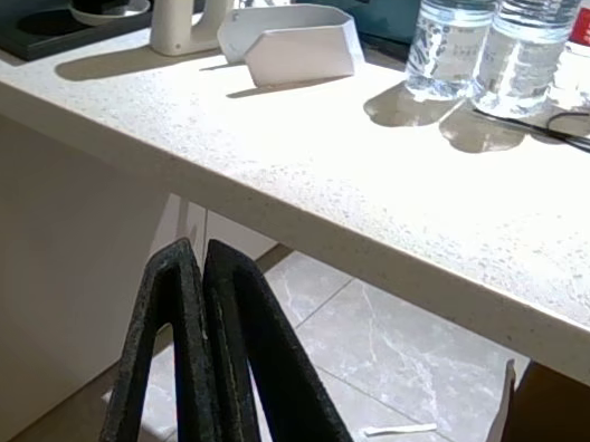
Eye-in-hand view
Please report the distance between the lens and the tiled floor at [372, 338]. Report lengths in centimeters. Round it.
170 centimeters
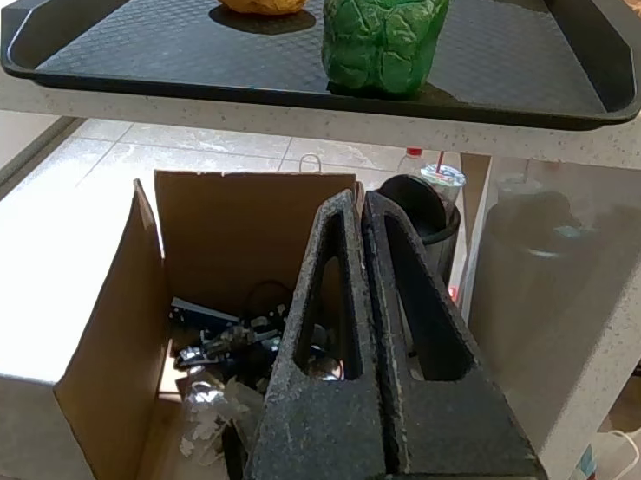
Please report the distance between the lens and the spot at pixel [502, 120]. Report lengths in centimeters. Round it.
30 centimeters
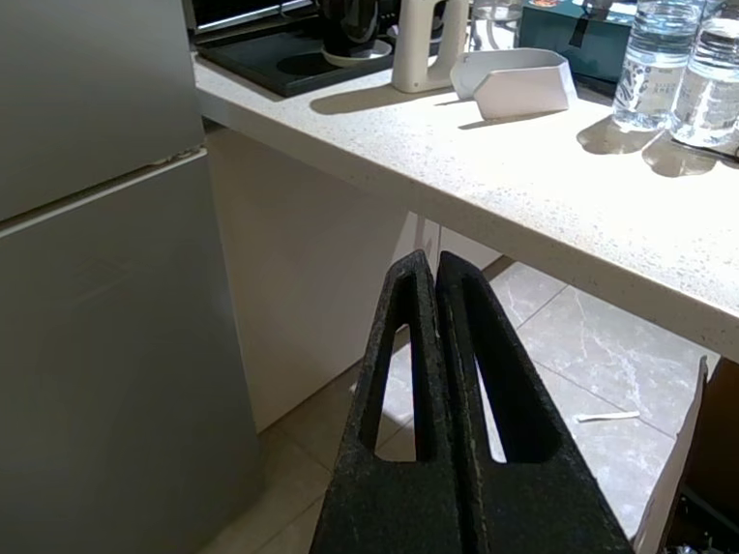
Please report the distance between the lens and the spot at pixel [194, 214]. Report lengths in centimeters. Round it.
83 centimeters
